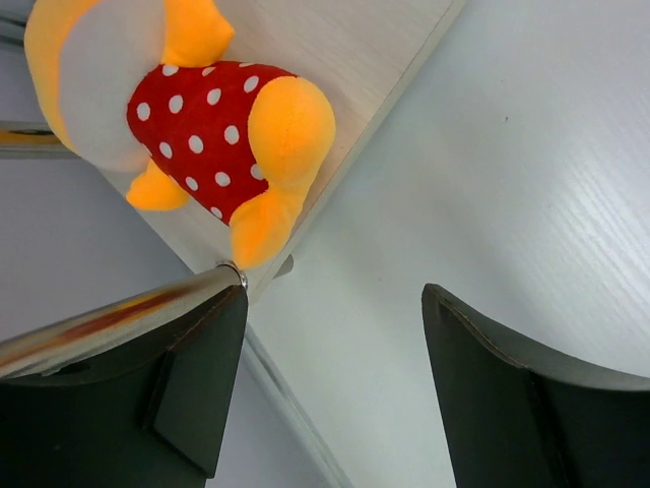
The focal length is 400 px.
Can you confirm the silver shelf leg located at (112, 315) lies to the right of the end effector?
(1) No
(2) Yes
1
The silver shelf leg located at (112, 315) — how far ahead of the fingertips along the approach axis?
1.5 centimeters.
